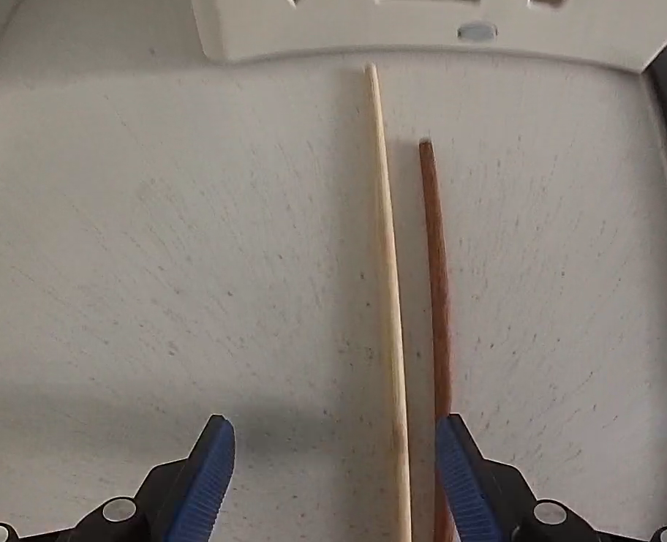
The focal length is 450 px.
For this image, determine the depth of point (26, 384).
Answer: 12.8 centimeters
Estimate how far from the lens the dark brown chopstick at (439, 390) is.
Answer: 13.4 centimeters
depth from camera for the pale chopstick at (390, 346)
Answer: 13.7 centimeters
